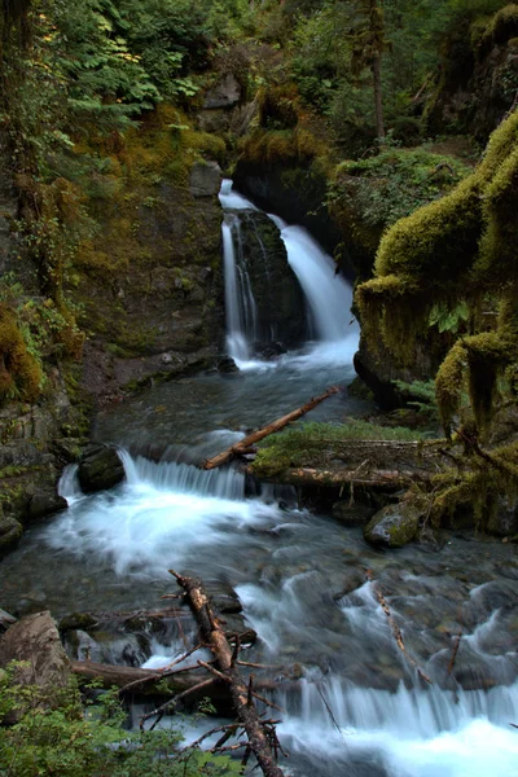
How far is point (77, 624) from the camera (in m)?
5.43
